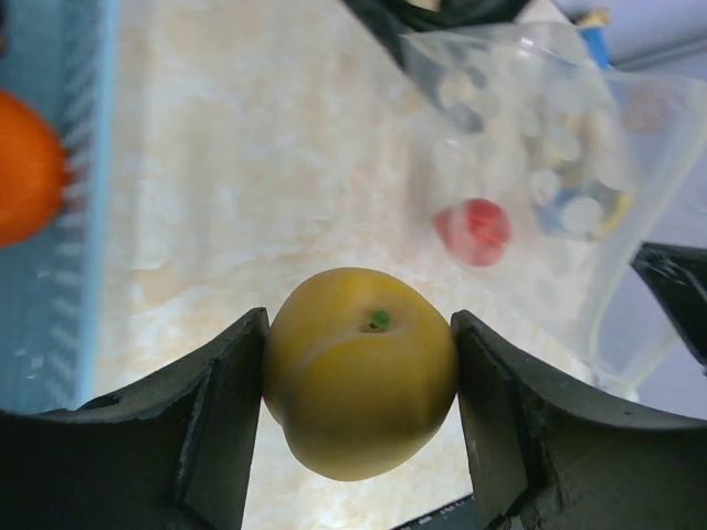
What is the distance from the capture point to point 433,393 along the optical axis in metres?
0.112

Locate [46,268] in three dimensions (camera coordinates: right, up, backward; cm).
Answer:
(-18.0, -0.2, -24.6)

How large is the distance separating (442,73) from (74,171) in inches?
13.99

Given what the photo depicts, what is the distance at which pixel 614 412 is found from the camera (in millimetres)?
64

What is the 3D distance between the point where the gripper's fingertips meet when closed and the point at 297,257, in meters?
0.220

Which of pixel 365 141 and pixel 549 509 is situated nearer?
pixel 549 509

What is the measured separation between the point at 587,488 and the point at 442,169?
45.1 cm

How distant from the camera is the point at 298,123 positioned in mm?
359

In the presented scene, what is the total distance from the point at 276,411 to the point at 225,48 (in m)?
0.291

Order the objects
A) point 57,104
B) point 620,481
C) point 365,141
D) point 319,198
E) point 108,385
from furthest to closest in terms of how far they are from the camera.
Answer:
point 365,141, point 319,198, point 108,385, point 57,104, point 620,481

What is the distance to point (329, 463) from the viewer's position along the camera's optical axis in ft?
0.367

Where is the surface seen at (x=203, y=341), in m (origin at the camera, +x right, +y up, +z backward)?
(-0.112, -0.055, -0.311)

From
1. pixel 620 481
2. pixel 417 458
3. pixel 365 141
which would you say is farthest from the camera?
pixel 417 458

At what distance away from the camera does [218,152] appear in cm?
31.4

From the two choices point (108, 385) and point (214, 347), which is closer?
point (214, 347)

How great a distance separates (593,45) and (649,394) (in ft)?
2.018

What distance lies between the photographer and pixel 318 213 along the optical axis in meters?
0.374

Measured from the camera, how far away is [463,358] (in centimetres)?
12.8

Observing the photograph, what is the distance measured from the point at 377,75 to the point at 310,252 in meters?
0.188

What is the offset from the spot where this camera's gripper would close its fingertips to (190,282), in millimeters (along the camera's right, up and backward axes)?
(-120, 8, -154)

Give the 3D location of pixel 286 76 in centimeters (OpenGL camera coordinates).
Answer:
(-5.9, 15.4, -34.9)

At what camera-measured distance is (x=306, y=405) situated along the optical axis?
108mm

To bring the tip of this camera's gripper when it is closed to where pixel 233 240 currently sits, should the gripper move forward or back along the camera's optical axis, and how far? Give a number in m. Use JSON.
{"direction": "forward", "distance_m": 0.175}

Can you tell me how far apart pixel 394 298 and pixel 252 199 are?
237 mm

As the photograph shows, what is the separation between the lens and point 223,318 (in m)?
0.321

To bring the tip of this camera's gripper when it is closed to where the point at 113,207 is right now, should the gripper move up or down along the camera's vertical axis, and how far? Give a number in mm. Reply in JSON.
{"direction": "up", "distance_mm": 56}
